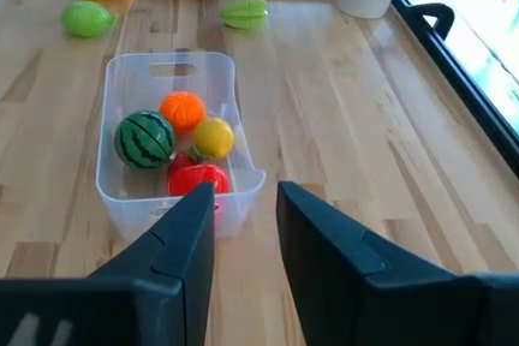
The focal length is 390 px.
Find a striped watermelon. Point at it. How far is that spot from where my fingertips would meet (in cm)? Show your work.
Where the fingertips would meet: at (248, 198), depth ≈ 10.9 cm
Striped watermelon: at (143, 137), depth ≈ 38.6 cm
Ahead = object depth - fingertip depth = 38.6 - 10.9 = 27.7 cm
Right of the fingertips ≈ -7.7 cm
Down from the fingertips ≈ -1.3 cm
Straight-line distance = √(ahead² + right² + down²) = √(27.7² + (-7.7)² + (-1.3)²) = 28.8 cm
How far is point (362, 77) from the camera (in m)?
0.567
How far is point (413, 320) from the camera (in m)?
0.046
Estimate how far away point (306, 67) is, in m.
0.570
